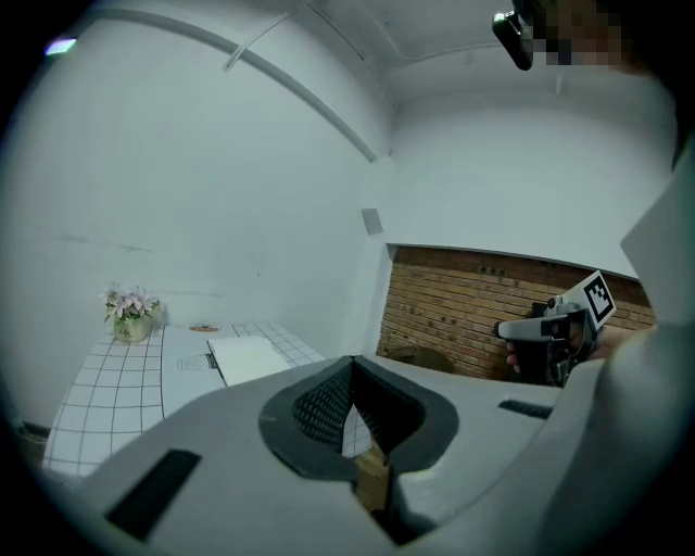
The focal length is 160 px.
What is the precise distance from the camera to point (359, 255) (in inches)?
53.02

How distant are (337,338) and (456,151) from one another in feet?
5.950

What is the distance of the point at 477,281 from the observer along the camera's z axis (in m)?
0.988

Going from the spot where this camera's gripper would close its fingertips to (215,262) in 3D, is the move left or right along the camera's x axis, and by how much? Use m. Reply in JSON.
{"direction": "left", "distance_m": 0.599}

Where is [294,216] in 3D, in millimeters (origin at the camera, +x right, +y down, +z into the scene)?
(-307, -339, 873)

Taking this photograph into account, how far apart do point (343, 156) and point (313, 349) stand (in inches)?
55.87

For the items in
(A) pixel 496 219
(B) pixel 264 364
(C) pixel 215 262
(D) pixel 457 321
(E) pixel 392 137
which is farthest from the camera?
(E) pixel 392 137

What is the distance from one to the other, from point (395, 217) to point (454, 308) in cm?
84.5

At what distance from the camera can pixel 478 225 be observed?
900mm

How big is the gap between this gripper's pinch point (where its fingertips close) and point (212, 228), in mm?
804

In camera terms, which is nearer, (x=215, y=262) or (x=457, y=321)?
(x=215, y=262)

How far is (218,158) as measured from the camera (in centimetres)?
52.1

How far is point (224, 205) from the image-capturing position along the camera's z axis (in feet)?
1.953

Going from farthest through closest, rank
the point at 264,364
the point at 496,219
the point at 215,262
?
the point at 496,219 → the point at 215,262 → the point at 264,364

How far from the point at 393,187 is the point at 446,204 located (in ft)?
1.650

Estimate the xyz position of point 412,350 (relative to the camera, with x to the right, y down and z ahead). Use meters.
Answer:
(0.487, 0.573, 1.165)

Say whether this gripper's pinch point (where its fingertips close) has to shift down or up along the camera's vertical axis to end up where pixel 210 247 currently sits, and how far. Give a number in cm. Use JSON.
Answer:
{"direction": "up", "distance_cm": 18.1}

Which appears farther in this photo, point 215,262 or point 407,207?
point 407,207

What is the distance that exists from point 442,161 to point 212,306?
1.806m

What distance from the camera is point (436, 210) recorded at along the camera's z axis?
1.087m

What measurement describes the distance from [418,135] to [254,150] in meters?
1.460

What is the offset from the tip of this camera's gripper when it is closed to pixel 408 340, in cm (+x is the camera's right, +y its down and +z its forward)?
(48.0, 47.2, 114.1)

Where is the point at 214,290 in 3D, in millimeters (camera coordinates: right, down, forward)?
(-607, 63, 617)

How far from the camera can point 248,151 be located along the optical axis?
1.994 feet

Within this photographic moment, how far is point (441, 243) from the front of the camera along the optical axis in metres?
1.047

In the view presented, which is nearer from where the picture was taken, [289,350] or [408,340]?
[289,350]

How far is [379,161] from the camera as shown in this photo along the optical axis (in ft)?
4.120
